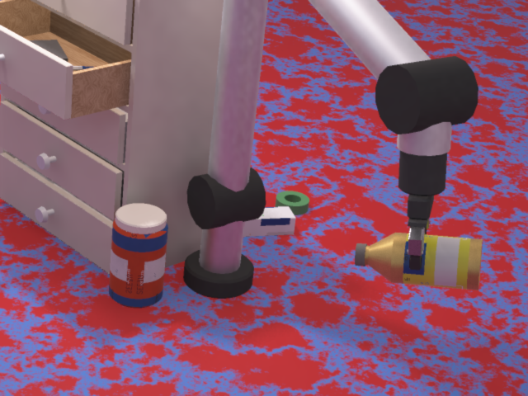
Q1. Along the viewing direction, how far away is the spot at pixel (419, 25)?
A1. 3.5 metres.

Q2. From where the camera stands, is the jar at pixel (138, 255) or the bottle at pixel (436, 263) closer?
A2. The bottle.

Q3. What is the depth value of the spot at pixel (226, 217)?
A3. 2.1 metres.

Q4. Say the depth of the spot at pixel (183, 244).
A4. 2.2 metres.

